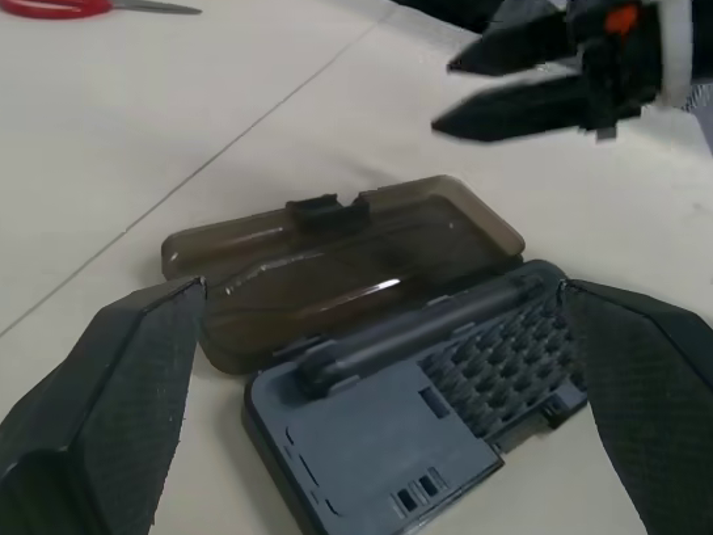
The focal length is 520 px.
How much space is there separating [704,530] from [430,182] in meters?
0.283

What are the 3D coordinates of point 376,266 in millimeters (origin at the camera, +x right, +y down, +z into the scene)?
(10, 0, 267)

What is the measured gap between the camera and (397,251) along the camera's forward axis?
11.05 inches

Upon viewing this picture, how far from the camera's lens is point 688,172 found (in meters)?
0.510

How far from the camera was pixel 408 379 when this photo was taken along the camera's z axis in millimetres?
220

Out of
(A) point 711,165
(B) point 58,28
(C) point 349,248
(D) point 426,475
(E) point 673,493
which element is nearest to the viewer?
(E) point 673,493

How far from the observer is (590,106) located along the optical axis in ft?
0.780

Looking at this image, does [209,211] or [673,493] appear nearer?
[673,493]

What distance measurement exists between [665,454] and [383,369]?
152mm

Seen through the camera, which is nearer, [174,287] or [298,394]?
[174,287]

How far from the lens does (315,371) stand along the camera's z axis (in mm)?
207

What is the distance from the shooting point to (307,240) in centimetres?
27.0

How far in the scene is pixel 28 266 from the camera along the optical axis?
225 millimetres

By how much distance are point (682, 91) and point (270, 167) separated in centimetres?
21.9

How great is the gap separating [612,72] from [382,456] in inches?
7.60

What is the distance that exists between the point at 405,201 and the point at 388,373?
129 millimetres

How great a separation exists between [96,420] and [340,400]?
0.152 metres

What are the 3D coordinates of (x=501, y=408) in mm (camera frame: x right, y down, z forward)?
(60, 59, 221)

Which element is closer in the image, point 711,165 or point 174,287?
point 174,287

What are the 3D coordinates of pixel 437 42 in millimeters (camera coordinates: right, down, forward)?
(92, -258, 593)

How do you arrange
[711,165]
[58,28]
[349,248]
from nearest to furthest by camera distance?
[349,248] < [58,28] < [711,165]

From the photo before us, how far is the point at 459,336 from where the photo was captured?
24.4cm

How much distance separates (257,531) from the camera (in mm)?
176
